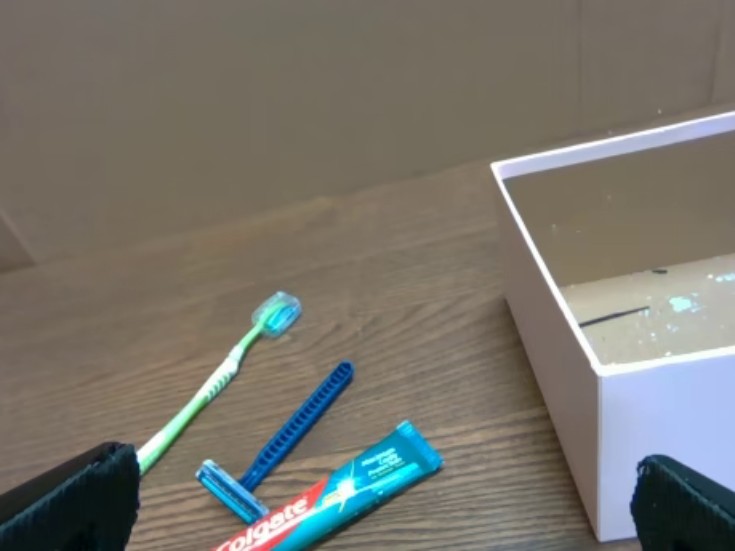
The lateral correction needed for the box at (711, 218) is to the right.
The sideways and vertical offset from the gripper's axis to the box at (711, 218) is 22 centimeters to the right and 4 centimeters down.
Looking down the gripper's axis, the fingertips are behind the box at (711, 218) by 26 centimeters.
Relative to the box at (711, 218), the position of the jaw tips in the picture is lower.
